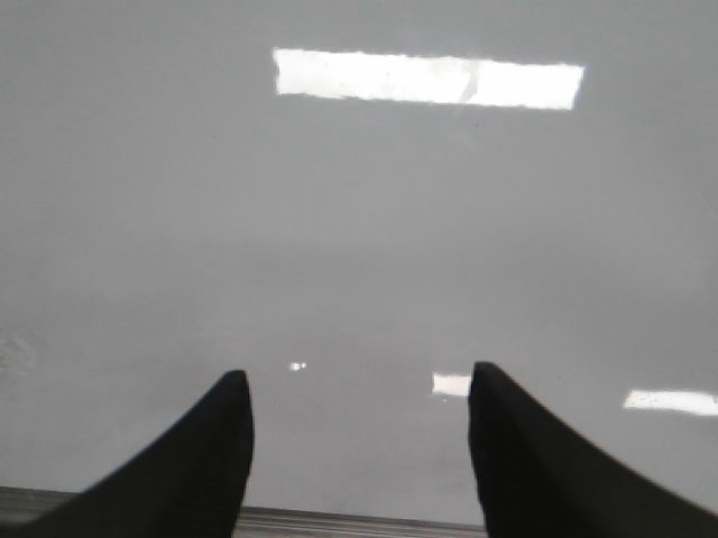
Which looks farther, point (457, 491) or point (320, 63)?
point (320, 63)

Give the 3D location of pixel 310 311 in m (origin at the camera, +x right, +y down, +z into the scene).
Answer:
(-0.030, 0.030, 0.311)

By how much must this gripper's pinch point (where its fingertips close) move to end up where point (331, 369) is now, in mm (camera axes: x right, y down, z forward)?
(-19, 31, 190)

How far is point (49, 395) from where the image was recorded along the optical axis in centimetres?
30.5

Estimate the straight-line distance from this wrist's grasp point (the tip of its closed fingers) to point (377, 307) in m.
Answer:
0.194

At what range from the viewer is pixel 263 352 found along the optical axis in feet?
1.010

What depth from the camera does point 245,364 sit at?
30.7 cm

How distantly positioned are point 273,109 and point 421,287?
0.135 metres

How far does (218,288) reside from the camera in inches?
12.27

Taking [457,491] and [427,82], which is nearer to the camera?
[457,491]

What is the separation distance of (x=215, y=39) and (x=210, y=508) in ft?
0.978

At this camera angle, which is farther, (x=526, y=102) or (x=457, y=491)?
(x=526, y=102)

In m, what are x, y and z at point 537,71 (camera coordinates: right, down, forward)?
(0.102, -0.109, 0.324)

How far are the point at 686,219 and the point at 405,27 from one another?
19.7 cm

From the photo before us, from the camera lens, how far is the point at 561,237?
0.316 meters

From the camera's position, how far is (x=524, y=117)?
0.322 meters

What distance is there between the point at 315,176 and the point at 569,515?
267 millimetres

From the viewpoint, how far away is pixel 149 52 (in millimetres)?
324

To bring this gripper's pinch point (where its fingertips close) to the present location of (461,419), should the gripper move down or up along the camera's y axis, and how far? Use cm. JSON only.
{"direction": "down", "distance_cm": 5.8}

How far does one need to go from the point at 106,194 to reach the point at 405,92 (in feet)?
0.599

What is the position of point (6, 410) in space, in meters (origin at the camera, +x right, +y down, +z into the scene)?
(-0.196, 0.084, 0.304)

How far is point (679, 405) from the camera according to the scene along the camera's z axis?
1.006ft

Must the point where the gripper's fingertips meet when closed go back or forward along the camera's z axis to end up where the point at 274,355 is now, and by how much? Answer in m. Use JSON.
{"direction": "forward", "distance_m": 0.191}

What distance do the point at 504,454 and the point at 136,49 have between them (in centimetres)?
31.8

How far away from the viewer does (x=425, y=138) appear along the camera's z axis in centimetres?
32.1
